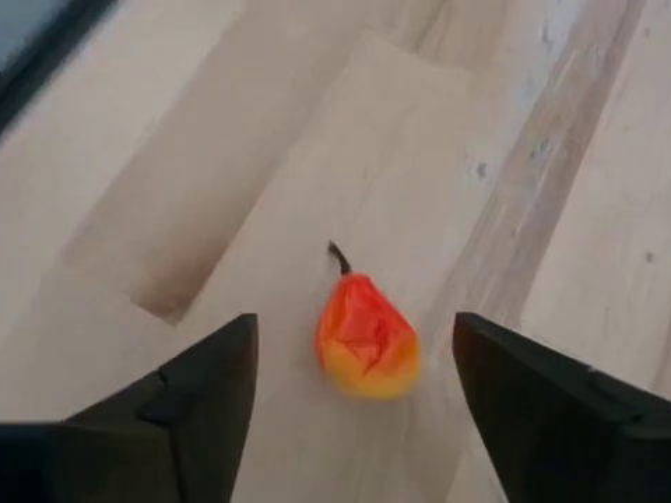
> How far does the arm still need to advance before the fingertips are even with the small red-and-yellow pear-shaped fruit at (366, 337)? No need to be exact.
1 centimetre
